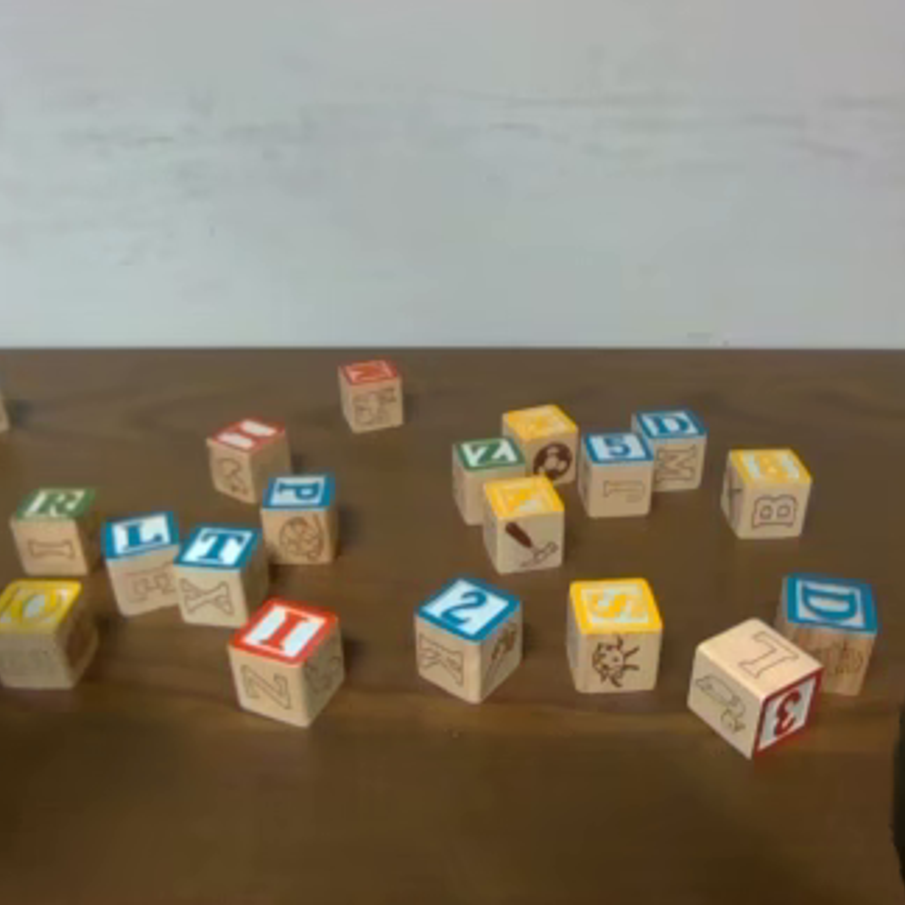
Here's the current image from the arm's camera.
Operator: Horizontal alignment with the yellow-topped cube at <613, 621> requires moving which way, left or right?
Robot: Right.
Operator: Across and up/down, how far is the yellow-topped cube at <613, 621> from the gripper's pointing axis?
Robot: Right: 6.2 centimetres, then down: 10.2 centimetres.
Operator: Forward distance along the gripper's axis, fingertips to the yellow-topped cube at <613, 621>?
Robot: 20.2 centimetres.
